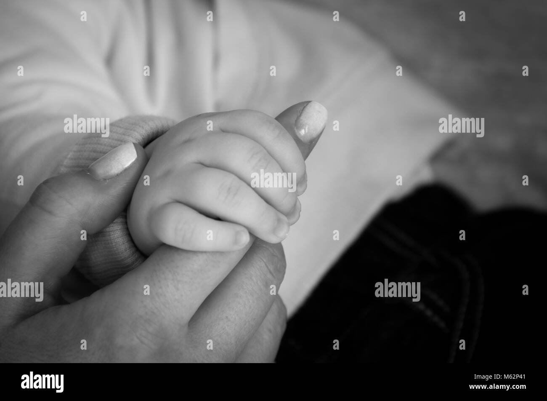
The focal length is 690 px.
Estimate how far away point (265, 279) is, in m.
0.20
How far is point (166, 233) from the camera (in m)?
0.18
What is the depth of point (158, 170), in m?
0.19
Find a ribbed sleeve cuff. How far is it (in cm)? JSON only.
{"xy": [116, 235], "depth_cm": 19.8}
